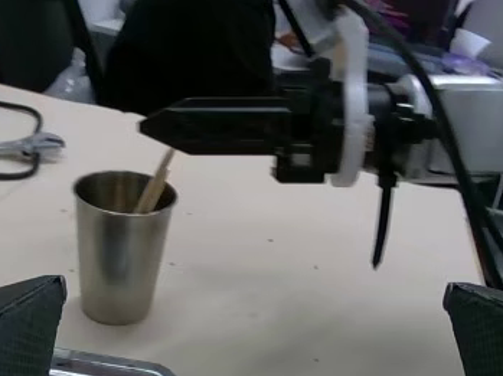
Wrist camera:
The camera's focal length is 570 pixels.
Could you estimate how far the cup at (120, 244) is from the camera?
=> roughly 32.1 cm
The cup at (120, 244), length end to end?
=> roughly 9.5 cm
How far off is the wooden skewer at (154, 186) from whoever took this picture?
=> roughly 33.8 cm
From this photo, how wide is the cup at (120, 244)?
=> roughly 5.0 cm
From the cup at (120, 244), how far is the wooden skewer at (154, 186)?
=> roughly 4.3 cm
